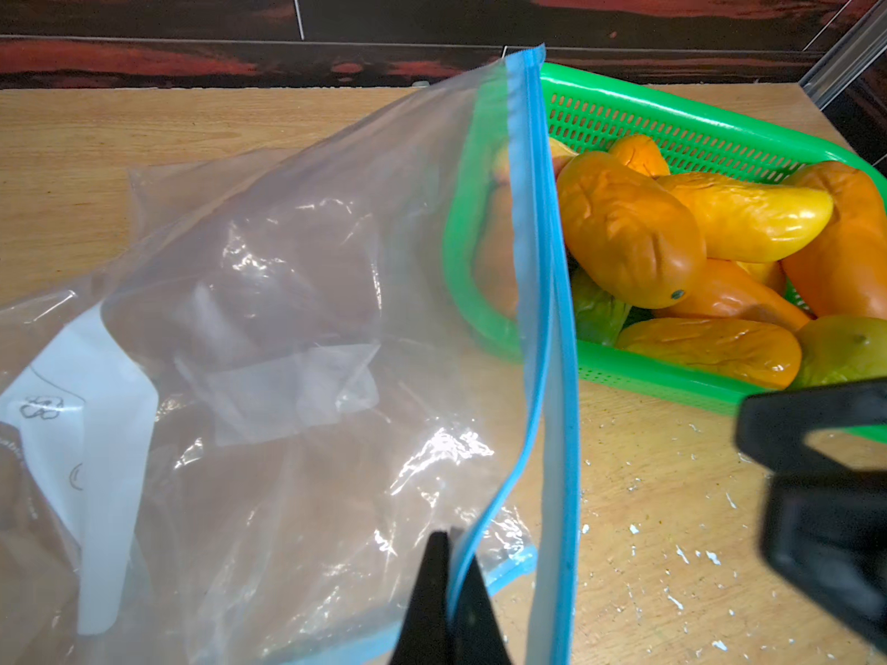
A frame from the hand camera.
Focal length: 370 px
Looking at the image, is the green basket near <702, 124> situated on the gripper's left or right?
right
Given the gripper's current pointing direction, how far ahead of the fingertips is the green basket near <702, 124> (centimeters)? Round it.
32
